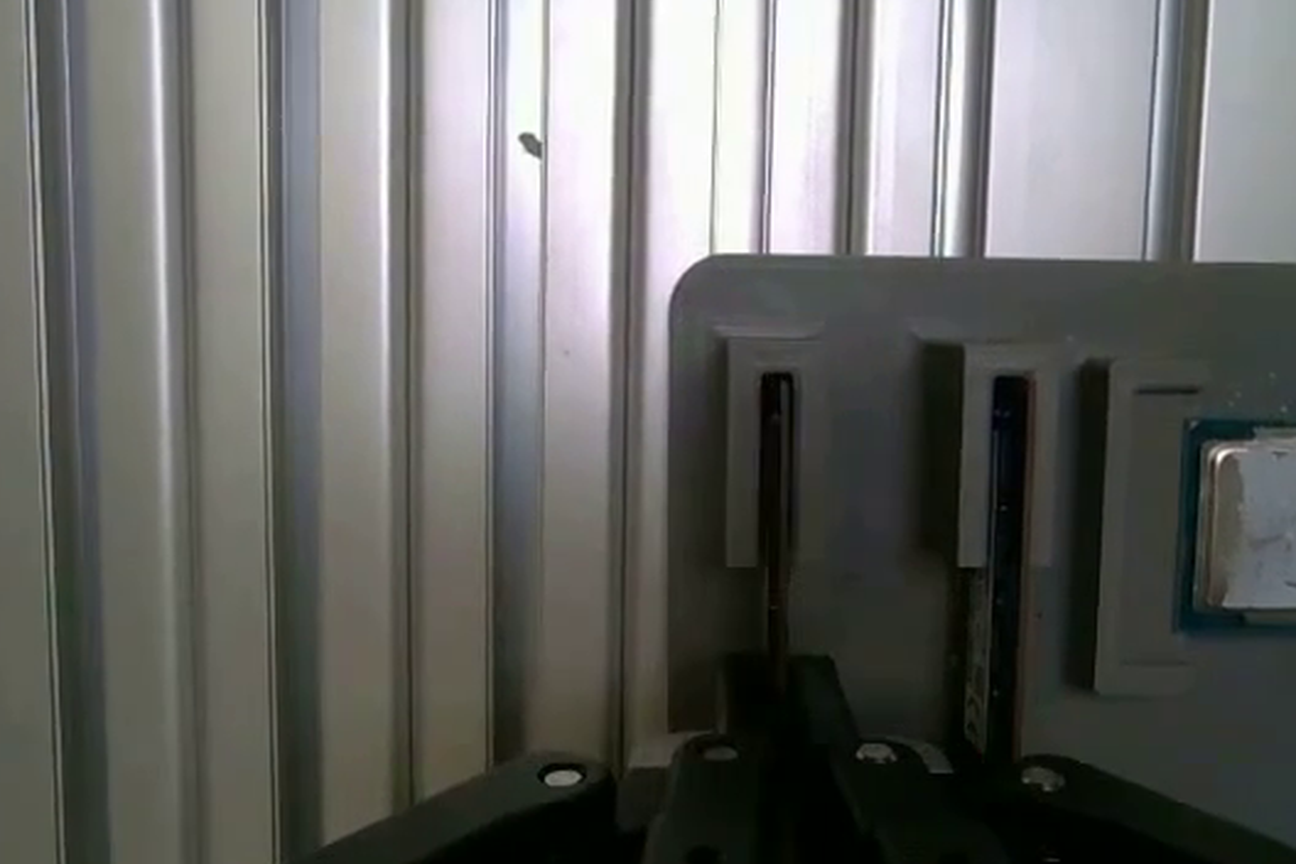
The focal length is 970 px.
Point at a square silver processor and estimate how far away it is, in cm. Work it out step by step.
Pixel: (1287, 501)
Edges: (1284, 613), (1295, 432)
Apparent span = sqrt((1295 - 1284)^2 + (613 - 432)^2) = 181 px
Physical span: about 3.1 cm
Depth = focal length * physical span / apparent span = 970 * 3.1 / 181 = 16.6 cm
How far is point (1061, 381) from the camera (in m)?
0.168
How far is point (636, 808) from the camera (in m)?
0.110
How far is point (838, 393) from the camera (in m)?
0.168
